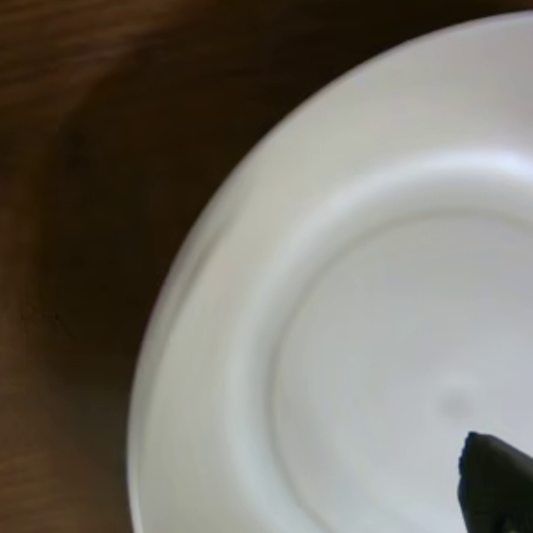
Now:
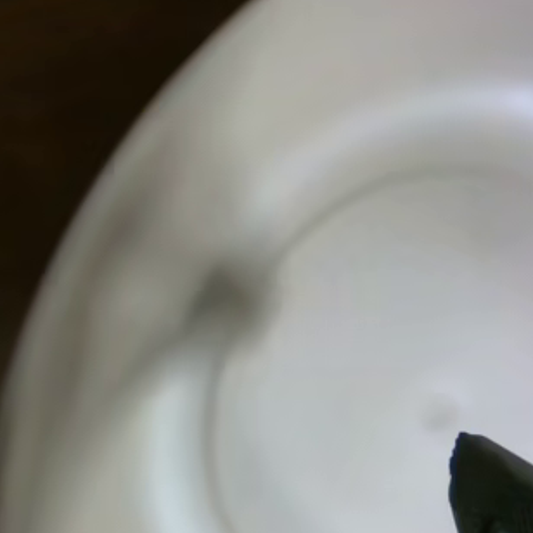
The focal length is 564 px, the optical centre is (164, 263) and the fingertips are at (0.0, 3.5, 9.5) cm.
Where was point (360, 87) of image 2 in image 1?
[378, 153]
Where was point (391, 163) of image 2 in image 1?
[402, 207]
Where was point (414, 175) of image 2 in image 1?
[421, 216]
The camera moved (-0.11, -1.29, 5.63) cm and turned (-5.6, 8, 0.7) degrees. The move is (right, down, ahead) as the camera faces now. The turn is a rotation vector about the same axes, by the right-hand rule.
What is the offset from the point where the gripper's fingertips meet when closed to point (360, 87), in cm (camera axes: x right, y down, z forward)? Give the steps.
In image 1: (378, 153)
Lens distortion: small
With the camera's turn undone = (378, 153) rotated by (5.6, -8, -0.7) degrees = (294, 98)
Shift in x = 294 - 360 = -66 px
Pixels from centre = 294 - 164 = 130 px
Depth = (focal length * move right - pixels from centre * move ahead) / shift = (564 * (-0.11) - 130 * 5.63) / (-66) = (-62.04 - 731.9) / (-66) = -793.94 / (-66) = 12.0 cm
Right of the camera = (x - centre x) * depth / focal length = (360 - 164) * 12.0 / 564 = 4.2 cm
Down from the camera = (y - centre y) * depth / focal length = (87 - 263) * 12.0 / 564 = -3.7 cm
From the fingertips = (right, down, depth) - fingertips = (4.2, -3.7, 12.0) - (0.0, 3.5, 9.5) = (4.2, -7.2, 2.5) cm
Between the fingers? no
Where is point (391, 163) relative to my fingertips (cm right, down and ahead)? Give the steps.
In image 1: (402, 207)
Lens distortion: small
With the camera's turn undone = (402, 207) rotated by (5.6, -8, -0.7) degrees = (315, 152)
Shift in x = 315 - 391 = -76 px
Pixels from centre = 315 - 164 = 151 px
Depth = (focal length * move right - pixels from centre * move ahead) / shift = (564 * (-0.11) - 151 * 5.63) / (-76) = (-62.04 - 850.13) / (-76) = -912.17 / (-76) = 12.0 cm
Right of the camera = (x - centre x) * depth / focal length = (391 - 164) * 12.0 / 564 = 4.8 cm
Down from the camera = (y - centre y) * depth / focal length = (163 - 263) * 12.0 / 564 = -2.1 cm
From the fingertips = (right, down, depth) - fingertips = (4.8, -2.1, 12.0) - (0.0, 3.5, 9.5) = (4.8, -5.6, 2.5) cm
Between the fingers? no
